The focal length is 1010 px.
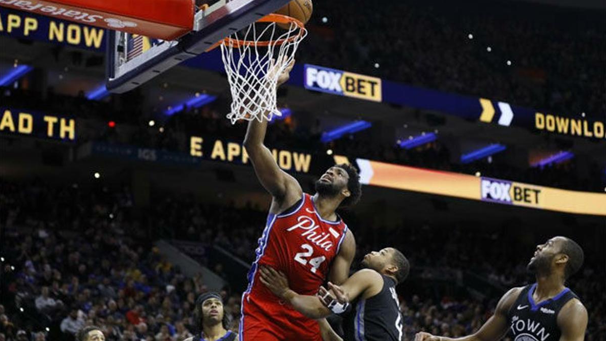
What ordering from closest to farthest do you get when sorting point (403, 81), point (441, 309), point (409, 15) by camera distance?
1. point (441, 309)
2. point (403, 81)
3. point (409, 15)

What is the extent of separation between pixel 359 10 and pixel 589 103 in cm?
785

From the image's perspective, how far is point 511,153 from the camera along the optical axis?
113 ft

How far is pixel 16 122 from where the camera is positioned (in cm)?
2194

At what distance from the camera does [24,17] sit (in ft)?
71.3

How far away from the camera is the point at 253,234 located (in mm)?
25751

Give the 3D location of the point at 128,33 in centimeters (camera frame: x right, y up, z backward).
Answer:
(-131, 102, -759)

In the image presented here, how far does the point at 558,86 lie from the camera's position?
32.0 meters

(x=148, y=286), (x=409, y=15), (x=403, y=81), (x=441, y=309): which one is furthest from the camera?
(x=409, y=15)

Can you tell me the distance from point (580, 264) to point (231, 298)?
1302cm

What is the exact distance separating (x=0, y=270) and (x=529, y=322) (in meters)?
13.5

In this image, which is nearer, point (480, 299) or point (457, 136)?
point (480, 299)

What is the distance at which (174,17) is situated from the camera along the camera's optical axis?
6.79m

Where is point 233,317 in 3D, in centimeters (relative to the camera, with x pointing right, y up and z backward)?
(-124, -263, -1813)

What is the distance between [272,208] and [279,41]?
5.28 feet

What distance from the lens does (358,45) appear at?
30.2 metres

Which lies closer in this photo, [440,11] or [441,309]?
[441,309]

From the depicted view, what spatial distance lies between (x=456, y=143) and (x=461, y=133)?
61cm

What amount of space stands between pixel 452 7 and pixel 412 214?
958cm

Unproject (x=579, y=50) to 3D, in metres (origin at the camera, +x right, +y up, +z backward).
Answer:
(9.67, 4.19, -35.43)

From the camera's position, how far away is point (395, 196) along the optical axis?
99.6 feet

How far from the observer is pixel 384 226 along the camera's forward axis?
101 feet

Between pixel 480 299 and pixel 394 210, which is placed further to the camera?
pixel 394 210
